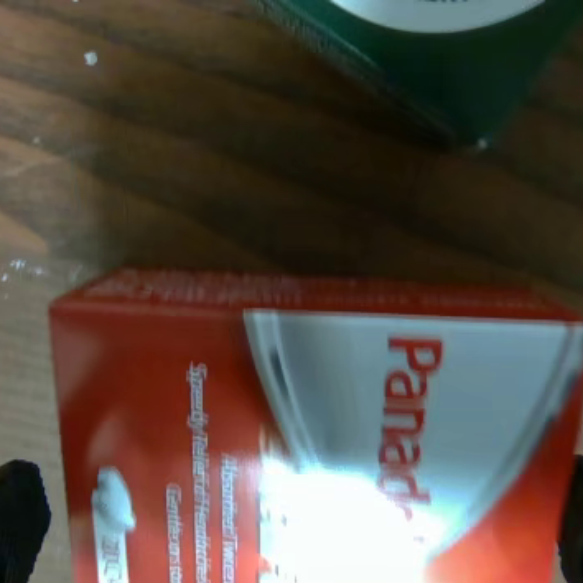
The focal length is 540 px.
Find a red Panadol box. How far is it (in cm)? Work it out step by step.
Position in the image: (320, 425)
Edges: (61, 431), (577, 431)
Apparent span = 577 - 61 = 516 px
Physical span ~ 8.6 cm
Distance from the camera = focal length * physical span / apparent span = 540 * 8.6 / 516 = 9.0 cm
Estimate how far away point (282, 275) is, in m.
0.112
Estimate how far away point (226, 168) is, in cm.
10.7
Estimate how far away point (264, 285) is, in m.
0.102
